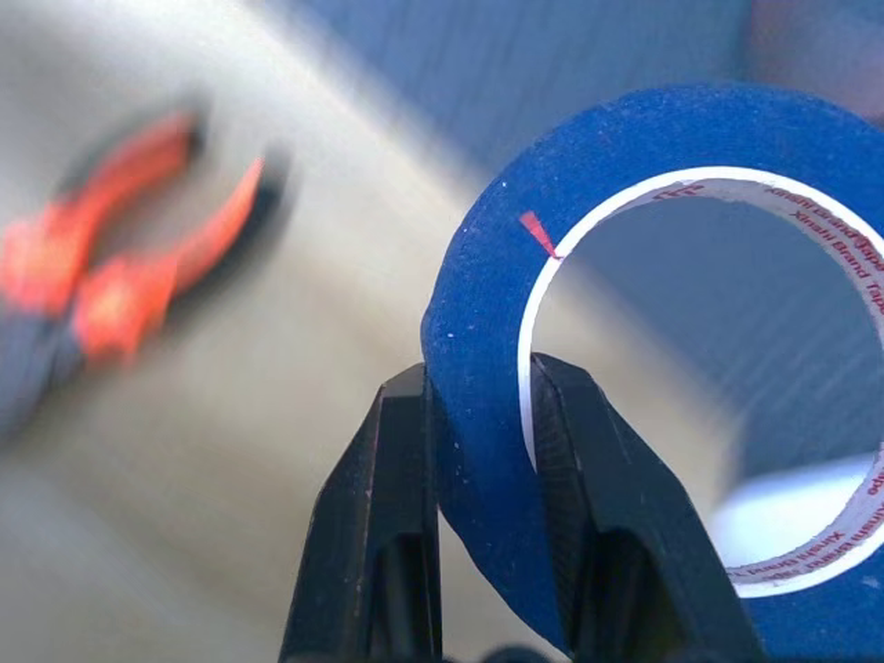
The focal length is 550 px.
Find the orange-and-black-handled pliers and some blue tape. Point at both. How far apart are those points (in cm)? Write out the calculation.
Orange-and-black-handled pliers: at (62, 332), depth ~ 16.8 cm
Blue tape: at (627, 141), depth ~ 10.0 cm
Gap across the image ~ 15.6 cm
Depth gap = 16.8 - 10.0 = 6.8 cm
Distance = sqrt(gap across the image**2 + depth gap**2) = sqrt(15.6**2 + 6.8**2) = 17.0 cm
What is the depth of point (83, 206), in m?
0.190
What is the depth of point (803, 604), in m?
0.092
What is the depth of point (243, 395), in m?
0.199
